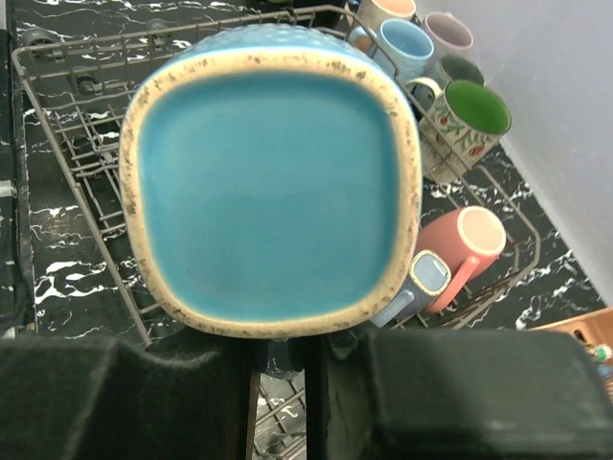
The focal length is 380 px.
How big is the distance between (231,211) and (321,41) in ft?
0.105

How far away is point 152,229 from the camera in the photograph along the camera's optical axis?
0.066 m

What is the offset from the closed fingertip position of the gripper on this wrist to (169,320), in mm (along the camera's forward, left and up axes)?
(216, 126, -68)

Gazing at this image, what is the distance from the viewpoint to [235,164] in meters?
0.064

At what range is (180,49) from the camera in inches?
21.61

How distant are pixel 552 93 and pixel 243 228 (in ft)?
2.290

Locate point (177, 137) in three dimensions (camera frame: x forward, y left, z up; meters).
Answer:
(0.062, 0.021, 0.016)

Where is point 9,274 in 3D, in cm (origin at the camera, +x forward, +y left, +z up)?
(35.5, 28.4, -3.9)

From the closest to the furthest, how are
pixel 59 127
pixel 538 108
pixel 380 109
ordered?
pixel 380 109
pixel 59 127
pixel 538 108

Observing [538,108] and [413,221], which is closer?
[413,221]

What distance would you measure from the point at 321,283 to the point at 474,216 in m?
0.371

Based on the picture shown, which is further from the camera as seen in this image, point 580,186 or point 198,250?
point 580,186

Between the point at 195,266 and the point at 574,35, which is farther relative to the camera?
the point at 574,35

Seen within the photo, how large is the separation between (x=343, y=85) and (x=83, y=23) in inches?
24.65

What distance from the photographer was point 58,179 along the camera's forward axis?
1.339 feet

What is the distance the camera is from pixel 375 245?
2.73 inches

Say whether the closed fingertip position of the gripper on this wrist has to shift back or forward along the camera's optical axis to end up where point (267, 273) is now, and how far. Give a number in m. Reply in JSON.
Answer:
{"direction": "back", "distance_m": 0.080}

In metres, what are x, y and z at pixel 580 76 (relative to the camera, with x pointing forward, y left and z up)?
(0.555, -0.408, 0.234)

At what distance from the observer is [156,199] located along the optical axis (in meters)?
0.065

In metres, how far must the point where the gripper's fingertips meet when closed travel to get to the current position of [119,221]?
0.324

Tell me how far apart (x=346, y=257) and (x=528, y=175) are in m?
0.684

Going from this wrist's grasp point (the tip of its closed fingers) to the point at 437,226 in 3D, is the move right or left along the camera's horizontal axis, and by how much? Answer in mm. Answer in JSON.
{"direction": "right", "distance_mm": 152}

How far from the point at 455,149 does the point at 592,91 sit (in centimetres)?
24.0

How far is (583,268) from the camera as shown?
0.573 m

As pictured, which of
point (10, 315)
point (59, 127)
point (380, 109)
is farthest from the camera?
point (59, 127)

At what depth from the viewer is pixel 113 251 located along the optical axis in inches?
15.34

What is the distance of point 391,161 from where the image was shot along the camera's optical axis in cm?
6.4
